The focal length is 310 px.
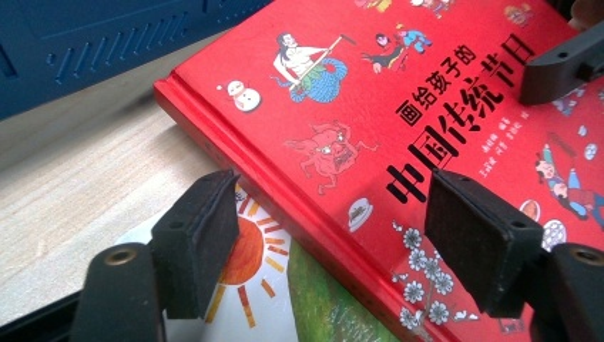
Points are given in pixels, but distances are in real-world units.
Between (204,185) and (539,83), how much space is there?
5.48 inches

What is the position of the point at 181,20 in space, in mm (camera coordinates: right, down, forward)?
(-56, -71, 145)

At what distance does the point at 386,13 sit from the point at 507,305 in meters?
0.113

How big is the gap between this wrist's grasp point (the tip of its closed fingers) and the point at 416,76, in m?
0.055

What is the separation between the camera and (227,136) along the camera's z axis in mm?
96

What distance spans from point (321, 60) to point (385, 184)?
4.9 centimetres

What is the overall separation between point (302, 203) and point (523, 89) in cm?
11.4

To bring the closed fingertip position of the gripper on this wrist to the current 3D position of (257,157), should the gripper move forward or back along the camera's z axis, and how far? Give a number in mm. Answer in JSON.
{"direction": "back", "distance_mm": 18}

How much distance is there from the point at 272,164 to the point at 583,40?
0.389ft

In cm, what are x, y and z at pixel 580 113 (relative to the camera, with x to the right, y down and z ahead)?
(13.3, -2.7, 14.6)

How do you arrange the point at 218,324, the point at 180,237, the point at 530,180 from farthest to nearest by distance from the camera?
the point at 530,180 > the point at 218,324 > the point at 180,237

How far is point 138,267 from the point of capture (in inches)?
2.26

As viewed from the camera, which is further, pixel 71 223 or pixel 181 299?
pixel 71 223

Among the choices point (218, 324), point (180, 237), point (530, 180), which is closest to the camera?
point (180, 237)

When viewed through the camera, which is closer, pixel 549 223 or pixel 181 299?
pixel 181 299

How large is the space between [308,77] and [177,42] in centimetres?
8.4

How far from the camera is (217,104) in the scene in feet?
0.316

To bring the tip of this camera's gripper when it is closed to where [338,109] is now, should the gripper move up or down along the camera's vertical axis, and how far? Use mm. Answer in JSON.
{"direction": "up", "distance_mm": 27}

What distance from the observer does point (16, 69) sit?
101 mm

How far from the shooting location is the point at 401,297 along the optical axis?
3.42 inches

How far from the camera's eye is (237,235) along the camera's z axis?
9.0cm

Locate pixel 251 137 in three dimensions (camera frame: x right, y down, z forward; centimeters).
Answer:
(-1.5, -1.0, 9.5)

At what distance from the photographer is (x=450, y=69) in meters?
0.131

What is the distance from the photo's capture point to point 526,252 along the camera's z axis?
6.2 cm

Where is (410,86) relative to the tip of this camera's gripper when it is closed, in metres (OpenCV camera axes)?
(0.031, -0.038, 0.004)

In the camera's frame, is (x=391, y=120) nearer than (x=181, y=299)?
No

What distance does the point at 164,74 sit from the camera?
0.468 ft
